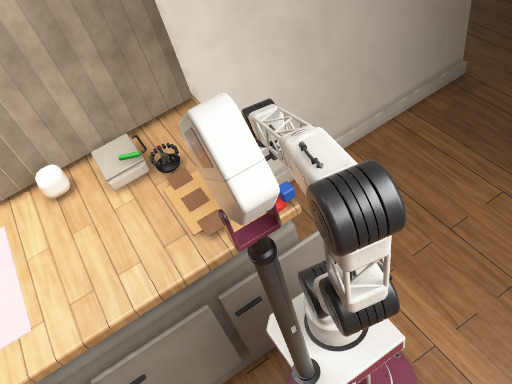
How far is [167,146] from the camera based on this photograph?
73.47 inches

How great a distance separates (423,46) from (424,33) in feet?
0.30

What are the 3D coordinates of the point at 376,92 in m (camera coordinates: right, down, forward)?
(0.759, -0.627, 2.907)

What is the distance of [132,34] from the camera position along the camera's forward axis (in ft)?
5.95

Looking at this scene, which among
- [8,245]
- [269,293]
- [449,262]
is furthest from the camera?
[449,262]

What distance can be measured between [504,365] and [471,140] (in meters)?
1.38

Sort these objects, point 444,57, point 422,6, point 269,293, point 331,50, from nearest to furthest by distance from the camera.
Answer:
point 269,293 < point 331,50 < point 422,6 < point 444,57

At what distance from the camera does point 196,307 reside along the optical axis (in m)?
1.69

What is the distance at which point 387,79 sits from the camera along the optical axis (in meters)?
2.89

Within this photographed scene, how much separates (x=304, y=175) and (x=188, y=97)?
4.643 ft

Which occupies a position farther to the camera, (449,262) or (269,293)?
(449,262)

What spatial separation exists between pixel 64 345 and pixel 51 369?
0.257ft

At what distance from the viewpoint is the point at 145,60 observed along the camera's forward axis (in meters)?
1.90

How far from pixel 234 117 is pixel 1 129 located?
1460 millimetres

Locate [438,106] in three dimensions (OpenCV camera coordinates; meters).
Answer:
(1.216, -0.570, 3.075)

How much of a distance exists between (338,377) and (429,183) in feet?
5.25

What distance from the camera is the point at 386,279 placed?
903mm

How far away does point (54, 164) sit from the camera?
196.3 centimetres

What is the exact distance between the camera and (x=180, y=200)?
1.72m

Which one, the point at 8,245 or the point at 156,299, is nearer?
the point at 156,299

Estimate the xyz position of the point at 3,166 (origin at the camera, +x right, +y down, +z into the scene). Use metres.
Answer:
(-1.013, -0.102, 1.851)

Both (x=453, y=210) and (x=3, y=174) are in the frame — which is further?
(x=453, y=210)

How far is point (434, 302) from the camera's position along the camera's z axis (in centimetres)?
221.7
